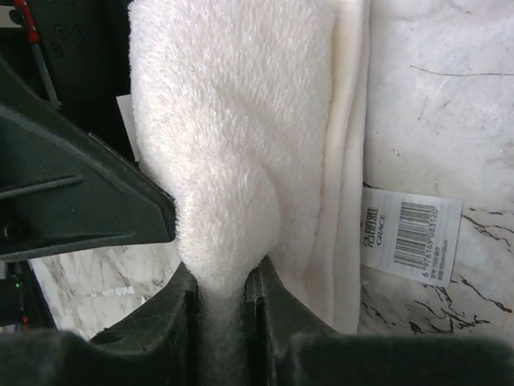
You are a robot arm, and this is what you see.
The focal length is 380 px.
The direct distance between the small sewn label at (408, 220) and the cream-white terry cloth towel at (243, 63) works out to 3.1 inches.
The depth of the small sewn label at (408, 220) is 5.3 inches.
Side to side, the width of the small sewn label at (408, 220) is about 1.3 inches.
